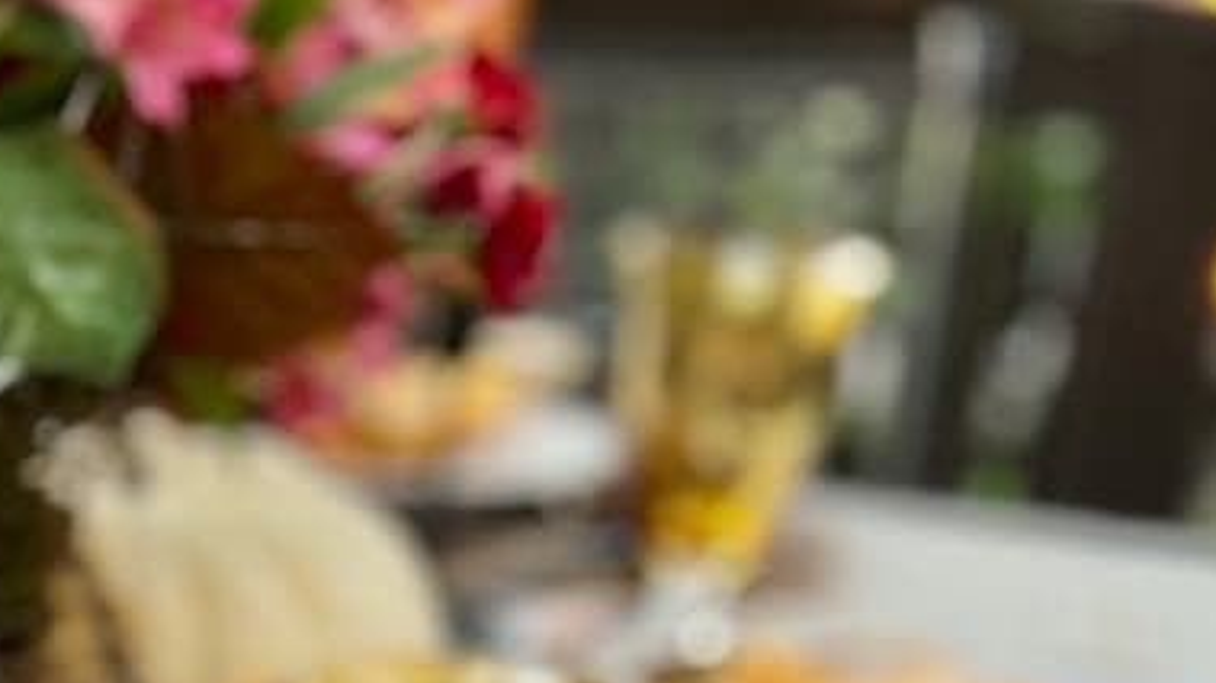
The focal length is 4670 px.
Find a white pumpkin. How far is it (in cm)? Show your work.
Pixel: (239, 559)
Opposite edges: (46, 476), (441, 642)
Span in the image = √((441 − 46)² + (642 − 476)²) = 428 px
Real span ≈ 13.4 cm
Distance from the camera = focal length × real span ÷ span in the image = 4670 × 13.4 ÷ 428 = 146.2 cm
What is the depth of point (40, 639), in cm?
116.5
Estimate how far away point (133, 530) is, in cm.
143.8
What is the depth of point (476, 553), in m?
1.69
